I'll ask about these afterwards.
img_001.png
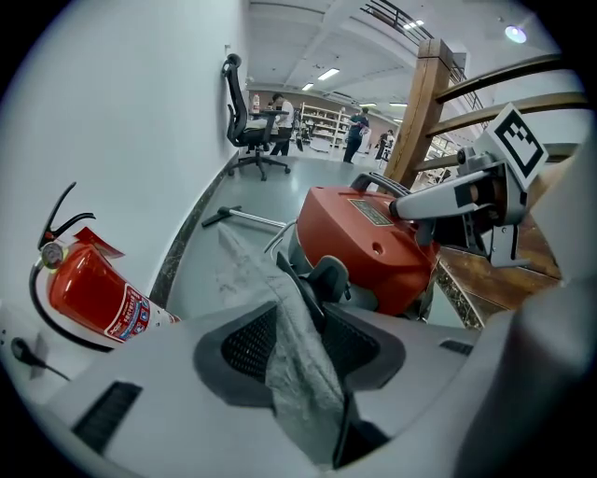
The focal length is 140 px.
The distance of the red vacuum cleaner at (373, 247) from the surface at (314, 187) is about 115 mm.
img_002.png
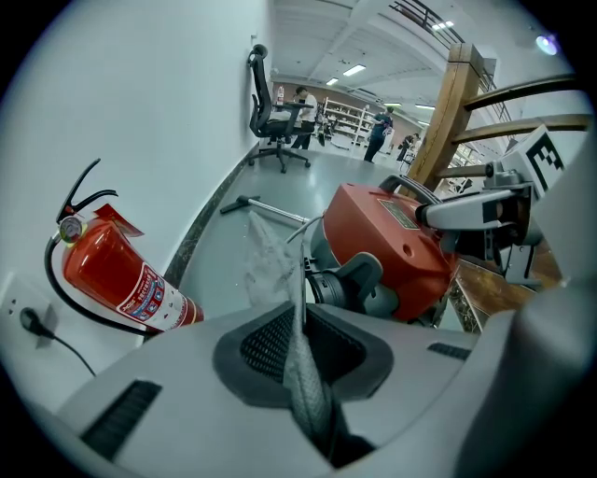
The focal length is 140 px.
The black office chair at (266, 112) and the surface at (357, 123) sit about 5440 mm from each other.
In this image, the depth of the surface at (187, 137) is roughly 398 mm.
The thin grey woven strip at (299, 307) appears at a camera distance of 101 mm.
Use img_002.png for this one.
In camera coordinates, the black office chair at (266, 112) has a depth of 926 mm.
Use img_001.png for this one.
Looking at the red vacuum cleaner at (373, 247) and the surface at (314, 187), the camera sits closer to the red vacuum cleaner at (373, 247).
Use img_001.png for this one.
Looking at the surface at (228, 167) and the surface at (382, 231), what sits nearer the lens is the surface at (382, 231).
